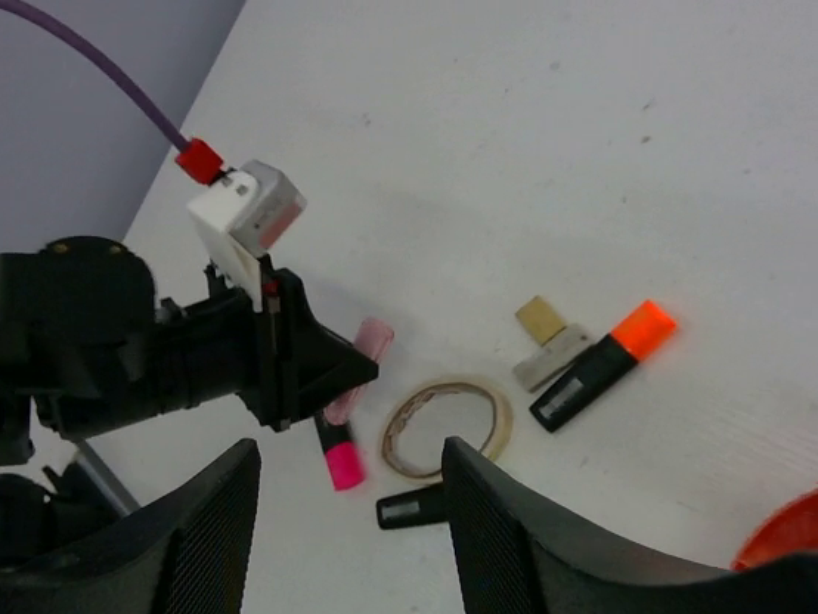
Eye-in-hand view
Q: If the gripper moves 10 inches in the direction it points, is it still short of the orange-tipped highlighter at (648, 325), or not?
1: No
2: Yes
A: 1
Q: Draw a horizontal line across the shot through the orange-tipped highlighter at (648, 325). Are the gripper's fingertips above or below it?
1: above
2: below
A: 2
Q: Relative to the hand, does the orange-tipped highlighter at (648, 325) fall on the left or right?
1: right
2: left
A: 1
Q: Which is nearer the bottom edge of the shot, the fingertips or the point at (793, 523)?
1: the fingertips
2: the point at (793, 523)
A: 2
